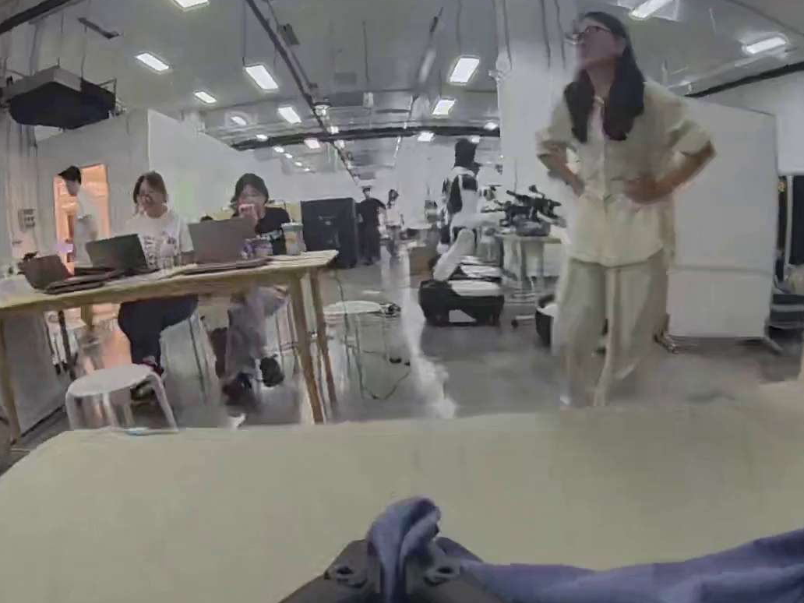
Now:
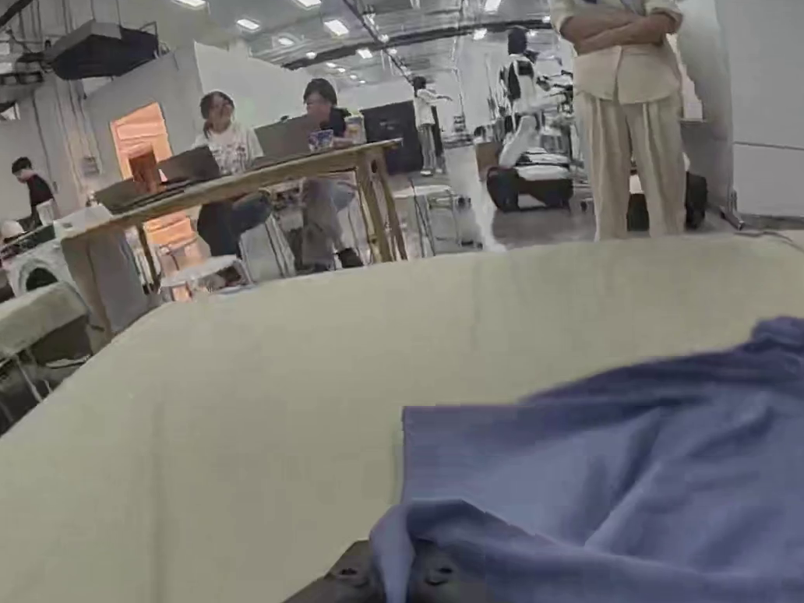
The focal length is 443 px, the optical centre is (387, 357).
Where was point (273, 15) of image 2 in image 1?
[231, 93]
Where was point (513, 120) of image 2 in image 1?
[450, 232]
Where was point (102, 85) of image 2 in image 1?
[53, 135]
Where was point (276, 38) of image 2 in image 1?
[230, 116]
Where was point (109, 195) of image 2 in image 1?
[33, 268]
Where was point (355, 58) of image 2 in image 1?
[303, 147]
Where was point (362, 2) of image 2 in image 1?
[318, 93]
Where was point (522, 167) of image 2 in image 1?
[456, 282]
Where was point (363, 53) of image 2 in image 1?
[311, 143]
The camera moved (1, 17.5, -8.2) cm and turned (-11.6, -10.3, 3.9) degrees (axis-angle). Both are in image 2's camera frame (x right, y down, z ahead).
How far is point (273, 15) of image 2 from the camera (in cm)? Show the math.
In image 1: (231, 93)
Lens distortion: too large to triangulate
Estimated depth ≈ 594.9 cm
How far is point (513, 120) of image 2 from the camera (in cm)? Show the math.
In image 1: (450, 232)
Lens distortion: too large to triangulate
Estimated depth ≈ 330.4 cm
